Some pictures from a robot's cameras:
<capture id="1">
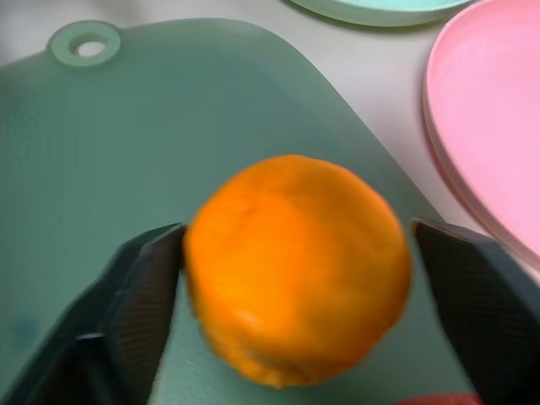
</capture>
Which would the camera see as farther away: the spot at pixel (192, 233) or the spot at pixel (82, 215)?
the spot at pixel (82, 215)
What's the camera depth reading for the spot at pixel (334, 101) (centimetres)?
approx. 18.5 cm
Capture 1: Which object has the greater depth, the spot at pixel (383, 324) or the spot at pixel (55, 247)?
the spot at pixel (55, 247)
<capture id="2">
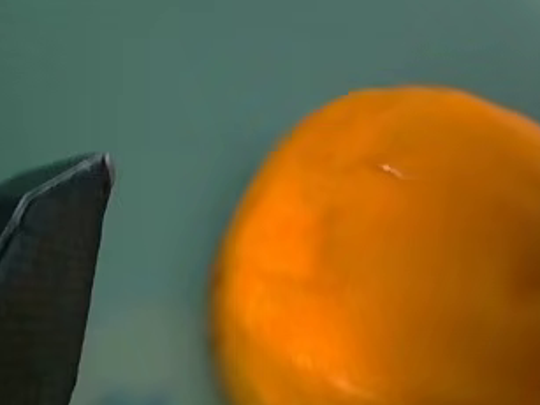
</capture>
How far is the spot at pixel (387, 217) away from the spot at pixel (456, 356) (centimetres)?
approx. 2.0 cm
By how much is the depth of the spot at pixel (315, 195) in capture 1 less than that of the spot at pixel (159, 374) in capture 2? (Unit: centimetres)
5.2 cm
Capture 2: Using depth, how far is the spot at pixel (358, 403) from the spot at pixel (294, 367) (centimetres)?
approx. 0.9 cm
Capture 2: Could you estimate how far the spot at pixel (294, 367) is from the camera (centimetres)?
approx. 9.4 cm
